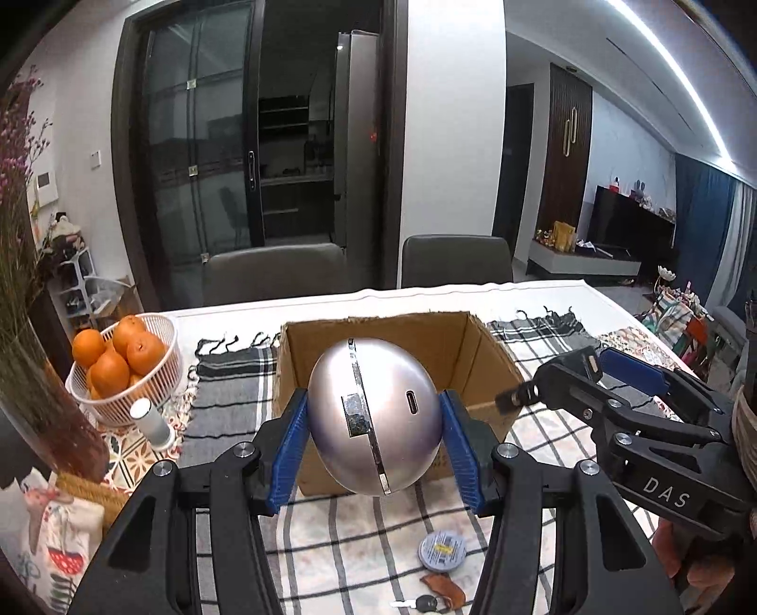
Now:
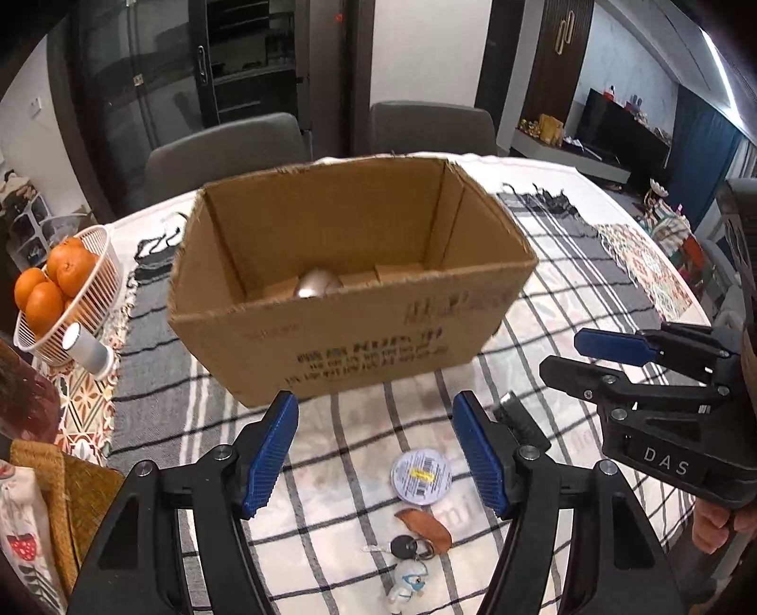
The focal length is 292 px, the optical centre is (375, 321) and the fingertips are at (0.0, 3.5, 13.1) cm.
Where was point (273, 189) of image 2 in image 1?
[338, 332]
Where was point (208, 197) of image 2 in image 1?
[288, 332]
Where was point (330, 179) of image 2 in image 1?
[381, 328]
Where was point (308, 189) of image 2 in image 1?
[364, 334]
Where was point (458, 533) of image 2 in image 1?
[470, 593]
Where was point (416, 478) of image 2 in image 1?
[439, 551]
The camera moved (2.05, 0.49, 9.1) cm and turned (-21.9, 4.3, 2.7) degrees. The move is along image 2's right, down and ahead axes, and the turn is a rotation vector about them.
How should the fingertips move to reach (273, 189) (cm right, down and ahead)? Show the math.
Same point in image 1: (338, 332)
Lens distortion: too large to triangulate
Depth ≈ 22.4 cm
Right of the camera ≈ -8.9 cm
Down from the camera ≈ -11.5 cm
Offset = (right, down, depth) − fingertips = (-8.9, -11.5, 22.4) − (0.0, 3.5, 13.1) = (-8.9, -15.0, 9.3) cm
Between the fingers? no
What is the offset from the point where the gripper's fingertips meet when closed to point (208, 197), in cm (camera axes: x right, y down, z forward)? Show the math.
Same point in image 1: (288, 332)
Lens distortion: too large to triangulate
Depth ≈ 20.6 cm
Right of the camera ≈ -14.4 cm
Down from the camera ≈ -10.8 cm
Offset = (right, down, depth) − fingertips = (-14.4, -10.8, 20.6) − (0.0, 3.5, 13.1) = (-14.4, -14.3, 7.5) cm
Between the fingers? no
